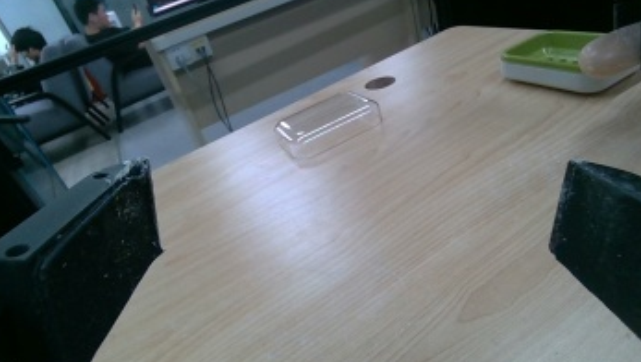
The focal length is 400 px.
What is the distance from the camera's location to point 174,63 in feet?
4.86

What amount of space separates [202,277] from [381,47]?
5.324 feet

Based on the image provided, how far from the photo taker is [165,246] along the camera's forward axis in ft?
1.44

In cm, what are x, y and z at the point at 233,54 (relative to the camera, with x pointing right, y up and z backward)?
(-34.2, 49.8, -155.2)

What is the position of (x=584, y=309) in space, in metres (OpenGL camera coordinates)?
(0.161, -0.078, -0.249)

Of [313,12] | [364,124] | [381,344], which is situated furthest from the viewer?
[313,12]

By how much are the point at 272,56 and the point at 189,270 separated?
53.53 inches

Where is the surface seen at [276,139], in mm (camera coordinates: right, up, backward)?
(-66, 62, -593)

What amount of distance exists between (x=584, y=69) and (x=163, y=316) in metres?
0.43

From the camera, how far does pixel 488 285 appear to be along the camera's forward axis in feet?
0.93

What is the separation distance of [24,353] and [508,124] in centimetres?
46.5

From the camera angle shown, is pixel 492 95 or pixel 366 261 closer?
pixel 366 261

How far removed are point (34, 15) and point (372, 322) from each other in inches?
163.40

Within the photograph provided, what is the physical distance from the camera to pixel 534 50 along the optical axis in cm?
52.2

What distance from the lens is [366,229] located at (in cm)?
36.7

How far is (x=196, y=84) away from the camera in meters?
1.55

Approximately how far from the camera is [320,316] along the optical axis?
0.997ft

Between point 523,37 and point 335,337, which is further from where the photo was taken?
point 523,37

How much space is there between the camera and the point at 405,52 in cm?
74.0

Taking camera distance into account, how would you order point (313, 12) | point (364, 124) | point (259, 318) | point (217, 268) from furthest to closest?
point (313, 12) > point (364, 124) > point (217, 268) > point (259, 318)

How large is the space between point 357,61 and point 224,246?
4.962 ft

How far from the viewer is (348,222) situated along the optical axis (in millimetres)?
384

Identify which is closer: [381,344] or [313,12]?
[381,344]
